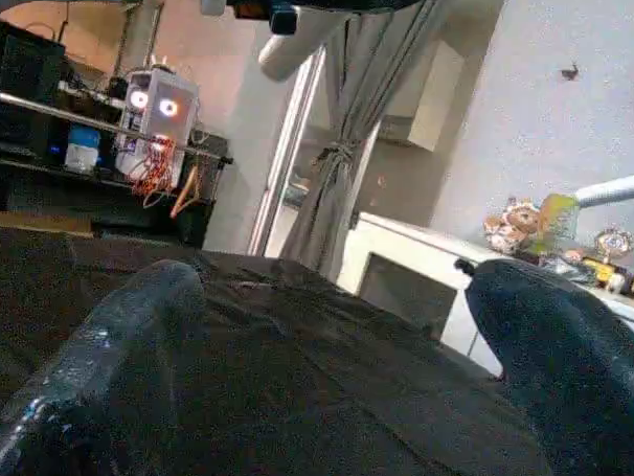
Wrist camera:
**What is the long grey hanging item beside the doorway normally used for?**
It is a curtain, used to cover an opening or block light and give privacy.

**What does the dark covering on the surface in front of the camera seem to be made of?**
Black fabric

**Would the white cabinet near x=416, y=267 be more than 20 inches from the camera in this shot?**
Yep

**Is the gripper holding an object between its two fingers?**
No, there is nothing held between the fingers.

